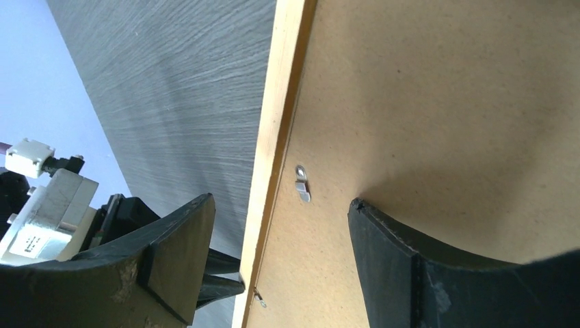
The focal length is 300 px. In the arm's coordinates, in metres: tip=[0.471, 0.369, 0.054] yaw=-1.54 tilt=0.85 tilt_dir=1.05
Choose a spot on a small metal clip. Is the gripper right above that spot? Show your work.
Small metal clip: pixel (301, 184)
Spot straight below the gripper: (314, 183)
Error right in the picture ~ -0.009 m
Error up in the picture ~ -0.004 m
Picture right, in the arm's axes = (cos(yaw), sin(yaw)) = (cos(-1.54), sin(-1.54)) = (0.031, -1.000)
Picture up, in the arm's axes = (-sin(yaw), cos(yaw)) = (1.000, 0.031)
Move = error right * picture right + error up * picture up = -0.009 * (0.031, -1.000) + (-0.004) * (1.000, 0.031) = (-0.004, 0.009) m
Goal = tip + move = (0.471, 0.369) + (-0.004, 0.009) = (0.467, 0.378) m
Length of the move = sqrt((-0.004)**2 + 0.009**2) = 0.010 m
Lined up (within 0.02 m)? 0.010 < 0.02, so yes
